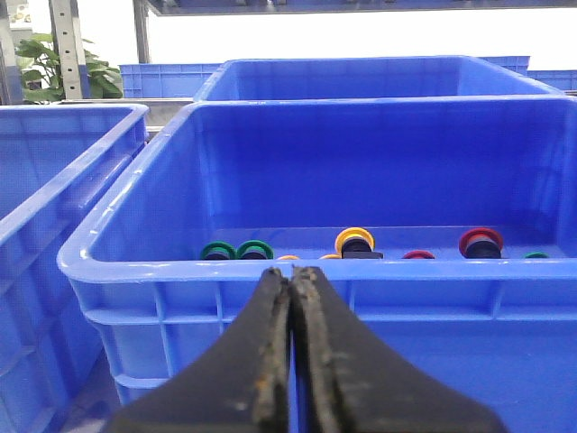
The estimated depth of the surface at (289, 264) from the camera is 22 centimetres.
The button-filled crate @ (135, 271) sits 21 centimetres from the camera.
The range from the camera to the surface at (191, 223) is 44 centimetres.
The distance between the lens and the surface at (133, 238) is 29 centimetres.
